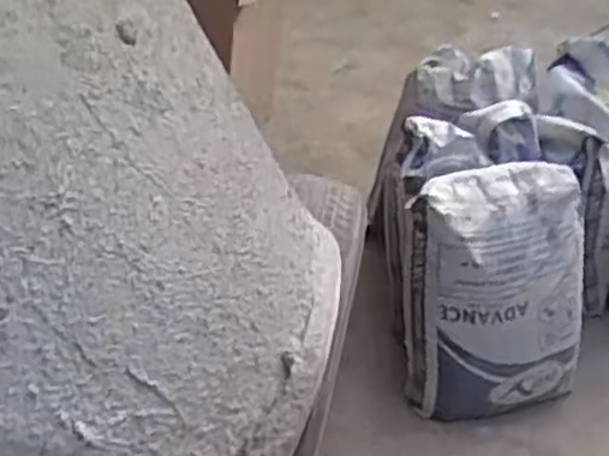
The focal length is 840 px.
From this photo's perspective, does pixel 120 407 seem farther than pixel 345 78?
No

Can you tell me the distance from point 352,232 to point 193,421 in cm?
86.1

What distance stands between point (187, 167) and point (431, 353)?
1151mm

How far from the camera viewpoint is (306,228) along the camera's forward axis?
0.762m

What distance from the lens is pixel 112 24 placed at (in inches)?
22.53

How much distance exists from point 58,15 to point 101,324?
19.8 cm

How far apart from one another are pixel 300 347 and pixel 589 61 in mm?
1729

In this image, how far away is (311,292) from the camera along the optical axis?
0.703m

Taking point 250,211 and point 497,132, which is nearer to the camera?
point 250,211

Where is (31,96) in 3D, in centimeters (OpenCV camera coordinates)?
(-16.3, -7.9, 50.2)

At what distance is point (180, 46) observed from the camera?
65.8 centimetres

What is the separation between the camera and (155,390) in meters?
0.562

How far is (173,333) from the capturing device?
0.573 metres

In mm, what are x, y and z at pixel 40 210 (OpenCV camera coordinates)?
(-157, -10, 500)

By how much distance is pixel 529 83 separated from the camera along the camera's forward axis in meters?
2.050

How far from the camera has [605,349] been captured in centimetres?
192.9

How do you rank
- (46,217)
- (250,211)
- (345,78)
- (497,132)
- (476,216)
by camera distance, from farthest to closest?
(345,78) > (497,132) > (476,216) > (250,211) > (46,217)

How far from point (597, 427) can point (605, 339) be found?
23.6 cm

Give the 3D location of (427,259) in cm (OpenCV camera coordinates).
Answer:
(23.8, 6.2, 163.5)

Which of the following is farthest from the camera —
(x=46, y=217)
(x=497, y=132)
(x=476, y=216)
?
(x=497, y=132)

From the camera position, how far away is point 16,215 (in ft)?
1.607

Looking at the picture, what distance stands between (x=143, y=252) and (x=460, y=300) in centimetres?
115.8

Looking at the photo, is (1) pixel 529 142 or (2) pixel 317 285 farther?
(1) pixel 529 142
